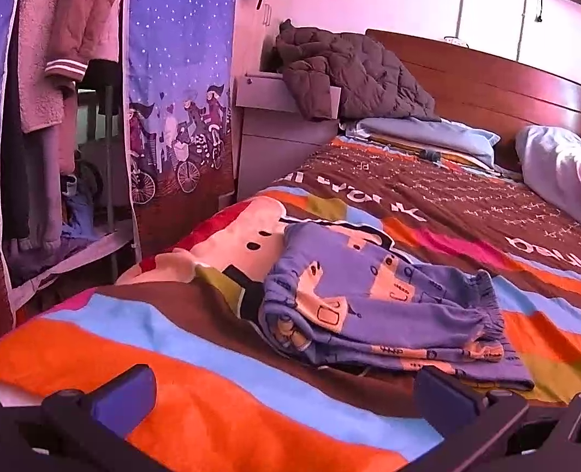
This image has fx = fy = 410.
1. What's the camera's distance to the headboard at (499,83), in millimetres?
1769 mm
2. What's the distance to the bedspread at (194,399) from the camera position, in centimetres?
16.4 cm
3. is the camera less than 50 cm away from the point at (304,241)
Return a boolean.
true
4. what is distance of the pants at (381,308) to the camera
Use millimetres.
298 mm
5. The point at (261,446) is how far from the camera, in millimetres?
152 mm
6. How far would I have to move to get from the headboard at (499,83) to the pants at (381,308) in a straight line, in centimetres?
196.4 cm
